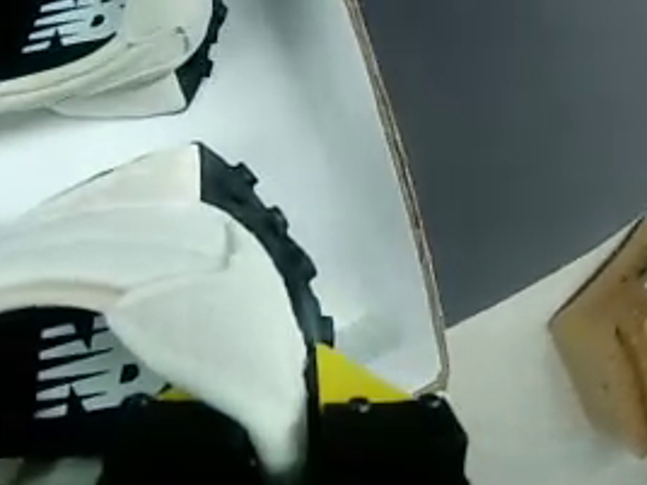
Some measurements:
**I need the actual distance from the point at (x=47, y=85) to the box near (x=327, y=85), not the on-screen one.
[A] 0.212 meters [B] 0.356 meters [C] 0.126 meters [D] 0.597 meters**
C

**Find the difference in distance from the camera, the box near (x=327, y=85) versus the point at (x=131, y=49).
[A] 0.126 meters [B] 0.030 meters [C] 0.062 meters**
C

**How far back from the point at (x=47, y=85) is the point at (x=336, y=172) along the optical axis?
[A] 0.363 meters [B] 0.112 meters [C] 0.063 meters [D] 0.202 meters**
B

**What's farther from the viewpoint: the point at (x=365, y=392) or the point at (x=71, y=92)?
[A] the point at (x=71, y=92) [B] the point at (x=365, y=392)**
A

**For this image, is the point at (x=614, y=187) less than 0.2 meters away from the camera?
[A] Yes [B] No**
B

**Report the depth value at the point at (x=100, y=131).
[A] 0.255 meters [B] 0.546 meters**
A

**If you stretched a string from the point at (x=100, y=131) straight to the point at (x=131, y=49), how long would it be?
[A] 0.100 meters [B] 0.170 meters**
A

